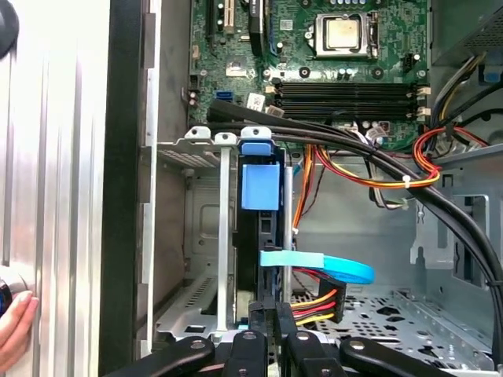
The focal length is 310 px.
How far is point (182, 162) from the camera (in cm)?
28.7
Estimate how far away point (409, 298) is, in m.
0.32
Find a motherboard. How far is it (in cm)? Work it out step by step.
Location: (313, 60)
Endpoints: (190, 75), (427, 75)
Apparent span = 427 - 190 = 237 px
Actual span: about 24.6 cm
Depth = focal length * actual span / apparent span = 310 * 24.6 / 237 = 32.2 cm
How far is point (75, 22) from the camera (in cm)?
35.0
